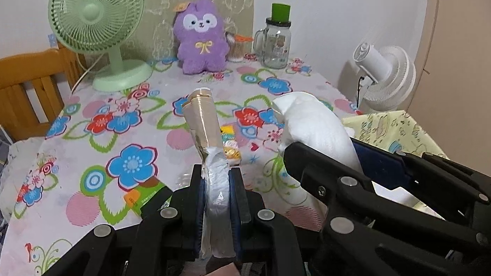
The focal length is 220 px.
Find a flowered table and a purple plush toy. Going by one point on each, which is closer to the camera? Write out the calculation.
Flowered table: at (128, 123), depth ≈ 39.2 cm
Purple plush toy: at (202, 39), depth ≈ 53.0 cm
Comparison: 39.2 < 53.0
Closer to the camera: flowered table
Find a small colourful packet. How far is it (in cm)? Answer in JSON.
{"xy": [229, 141], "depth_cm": 31.9}
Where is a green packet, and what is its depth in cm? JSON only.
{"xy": [145, 197], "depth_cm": 23.7}
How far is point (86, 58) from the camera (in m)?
0.598
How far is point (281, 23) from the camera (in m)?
0.519
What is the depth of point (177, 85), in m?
0.514
